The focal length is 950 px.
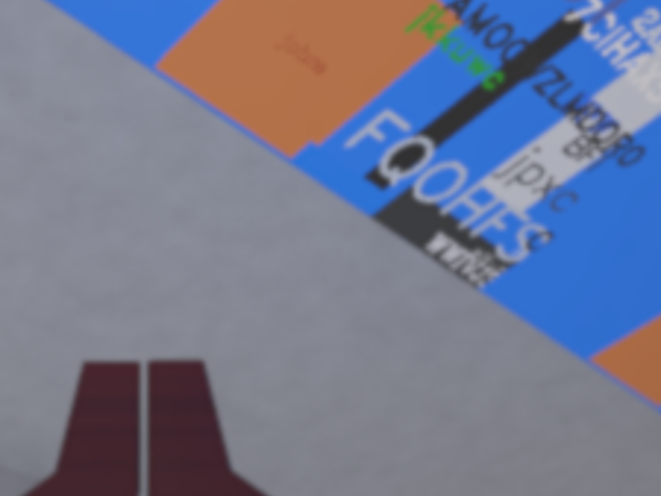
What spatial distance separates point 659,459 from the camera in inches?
94.92

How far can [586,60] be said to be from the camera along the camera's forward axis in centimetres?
42.8

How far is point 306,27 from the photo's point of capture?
1.263ft

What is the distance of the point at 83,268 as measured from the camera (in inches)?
62.90

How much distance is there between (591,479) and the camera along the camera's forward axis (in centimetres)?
242.8

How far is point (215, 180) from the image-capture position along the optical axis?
4.971 feet

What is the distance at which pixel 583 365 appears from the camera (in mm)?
2077

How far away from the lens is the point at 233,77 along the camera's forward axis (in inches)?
15.55
